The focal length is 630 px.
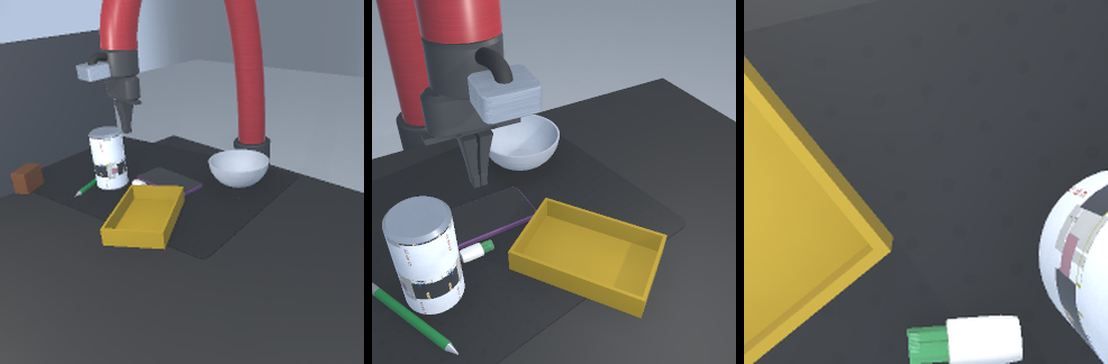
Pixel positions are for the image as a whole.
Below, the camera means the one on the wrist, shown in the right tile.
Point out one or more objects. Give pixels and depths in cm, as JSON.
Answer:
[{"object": "plug", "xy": [968, 342], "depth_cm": 23.6}]

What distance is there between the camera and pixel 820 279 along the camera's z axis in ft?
0.799

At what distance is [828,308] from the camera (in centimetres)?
24.7

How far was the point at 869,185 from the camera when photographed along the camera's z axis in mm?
244

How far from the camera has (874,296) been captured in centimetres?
24.8

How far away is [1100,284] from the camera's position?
0.168 m

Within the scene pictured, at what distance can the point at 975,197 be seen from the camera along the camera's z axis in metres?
0.246
